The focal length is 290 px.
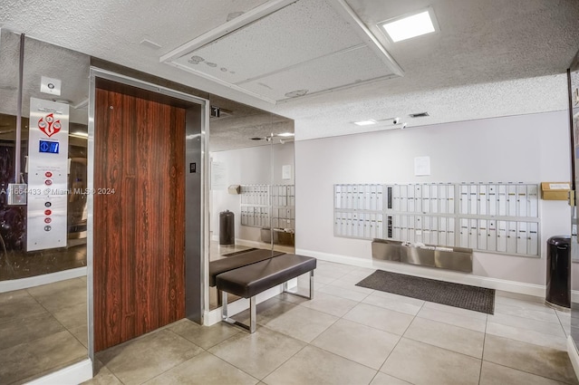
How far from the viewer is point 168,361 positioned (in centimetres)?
236

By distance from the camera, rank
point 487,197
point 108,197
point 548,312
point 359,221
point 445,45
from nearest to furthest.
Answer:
point 445,45, point 108,197, point 548,312, point 487,197, point 359,221

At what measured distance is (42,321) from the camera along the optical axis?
1.93 metres

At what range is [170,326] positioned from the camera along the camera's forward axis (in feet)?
9.71

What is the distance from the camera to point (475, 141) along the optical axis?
4176mm

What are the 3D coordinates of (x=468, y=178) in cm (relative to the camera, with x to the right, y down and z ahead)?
(264, -21, 424)

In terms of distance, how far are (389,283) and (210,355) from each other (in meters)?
2.88

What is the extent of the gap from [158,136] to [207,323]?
199 centimetres

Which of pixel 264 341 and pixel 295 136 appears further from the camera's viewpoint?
pixel 295 136

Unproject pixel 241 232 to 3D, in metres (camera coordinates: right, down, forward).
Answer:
(-0.58, 0.48, 3.50)

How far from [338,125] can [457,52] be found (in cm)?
246

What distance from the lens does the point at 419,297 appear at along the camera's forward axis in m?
3.78

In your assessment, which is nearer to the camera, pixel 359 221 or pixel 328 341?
pixel 328 341

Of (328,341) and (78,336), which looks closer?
(78,336)

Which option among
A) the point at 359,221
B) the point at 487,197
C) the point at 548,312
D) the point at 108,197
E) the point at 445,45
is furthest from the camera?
the point at 359,221

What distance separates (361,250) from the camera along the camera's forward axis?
5223 millimetres

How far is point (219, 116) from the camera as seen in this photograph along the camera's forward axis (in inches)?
124

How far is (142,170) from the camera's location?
2.80 metres

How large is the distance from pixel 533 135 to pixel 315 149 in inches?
132

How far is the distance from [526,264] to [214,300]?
409 centimetres

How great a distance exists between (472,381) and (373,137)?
3.76 m

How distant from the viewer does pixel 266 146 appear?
12.6 feet

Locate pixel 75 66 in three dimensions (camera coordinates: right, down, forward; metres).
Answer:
(-1.58, -0.93, 2.12)
